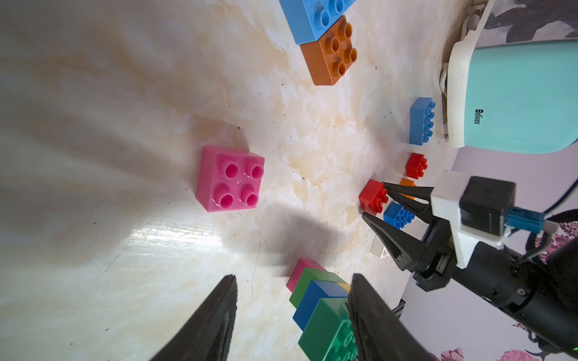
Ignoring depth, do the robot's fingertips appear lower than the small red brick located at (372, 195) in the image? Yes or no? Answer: yes
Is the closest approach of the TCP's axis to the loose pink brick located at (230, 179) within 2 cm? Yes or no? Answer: no
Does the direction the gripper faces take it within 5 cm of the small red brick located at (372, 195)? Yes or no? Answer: no
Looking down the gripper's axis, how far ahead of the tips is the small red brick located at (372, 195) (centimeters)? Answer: approximately 16.0 cm
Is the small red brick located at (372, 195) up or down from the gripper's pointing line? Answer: down
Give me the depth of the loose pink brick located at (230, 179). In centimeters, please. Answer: approximately 10.7 cm
